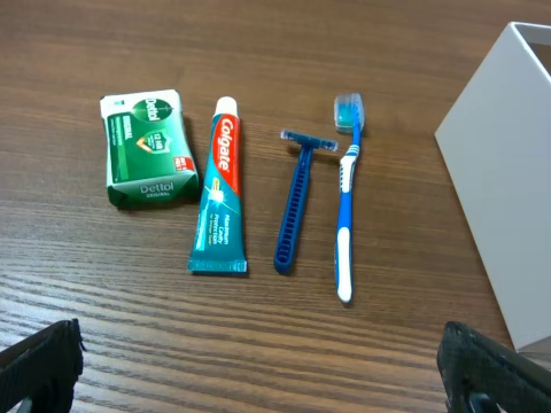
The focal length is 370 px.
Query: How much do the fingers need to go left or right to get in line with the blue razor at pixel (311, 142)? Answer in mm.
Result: right by 37
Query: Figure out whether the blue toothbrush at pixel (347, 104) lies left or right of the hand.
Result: right
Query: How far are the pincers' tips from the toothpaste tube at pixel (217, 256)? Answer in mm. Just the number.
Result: 132
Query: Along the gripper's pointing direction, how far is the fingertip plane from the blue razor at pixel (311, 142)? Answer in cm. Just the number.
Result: 20.6
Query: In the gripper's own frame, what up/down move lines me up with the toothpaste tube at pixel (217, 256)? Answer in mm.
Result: down by 53
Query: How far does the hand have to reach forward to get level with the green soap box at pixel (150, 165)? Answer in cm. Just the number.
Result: 15.2
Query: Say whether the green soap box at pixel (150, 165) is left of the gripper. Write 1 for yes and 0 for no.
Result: 1
